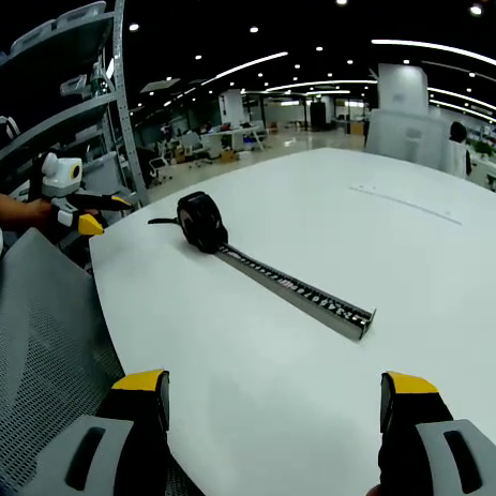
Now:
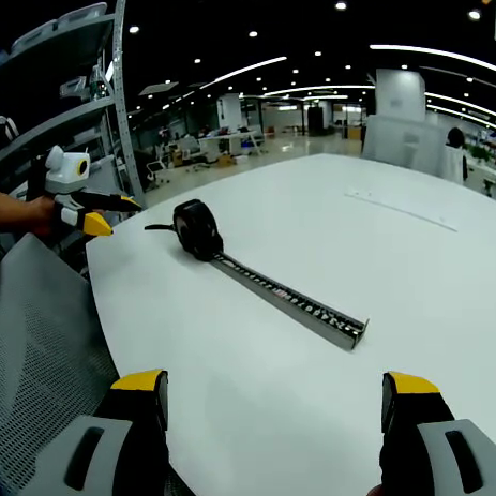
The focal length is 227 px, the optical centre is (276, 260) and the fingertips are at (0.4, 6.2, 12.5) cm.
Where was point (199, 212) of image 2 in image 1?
[203, 204]
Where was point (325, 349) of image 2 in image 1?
[331, 341]
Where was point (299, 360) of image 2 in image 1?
[303, 354]
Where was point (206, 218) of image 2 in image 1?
[210, 210]
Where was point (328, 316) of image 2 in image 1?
[335, 306]
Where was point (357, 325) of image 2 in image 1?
[364, 315]
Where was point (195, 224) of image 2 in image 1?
[199, 216]
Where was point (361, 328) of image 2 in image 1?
[369, 318]
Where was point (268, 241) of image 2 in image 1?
[273, 233]
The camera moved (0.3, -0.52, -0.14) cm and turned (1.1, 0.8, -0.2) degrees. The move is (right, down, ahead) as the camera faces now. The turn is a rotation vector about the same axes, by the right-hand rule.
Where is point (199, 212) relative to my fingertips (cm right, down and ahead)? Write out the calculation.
In image 1: (203, 204)
Lens distortion: small
Corrected for the turn = (203, 204) rotated by (-1.1, -0.8, 0.2) degrees = (200, 208)
Shift in y = 208 - 212 = -4 px, too small to triangulate
Depth by eye ≈ 32.3 cm
Right of the camera ≈ -11.5 cm
Down from the camera ≈ -7.2 cm
Offset = (right, down, depth) - fingertips = (-11.5, -7.2, 32.3) - (0.4, 6.2, 12.5) = (-11.9, -13.4, 19.8) cm
Between the fingers? no
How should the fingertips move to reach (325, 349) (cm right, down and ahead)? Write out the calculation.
In image 1: (331, 341)
Lens distortion: small
Corrected for the turn = (331, 341) rotated by (-1.1, -0.8, 0.2) degrees = (328, 346)
Shift in x = 328 - 325 = 3 px, too small to triangulate
Depth by eye ≈ 19.8 cm
Right of the camera ≈ 4.6 cm
Down from the camera ≈ 8.3 cm
Offset = (right, down, depth) - fingertips = (4.6, 8.3, 19.8) - (0.4, 6.2, 12.5) = (4.2, 2.1, 7.3) cm
Between the fingers? no
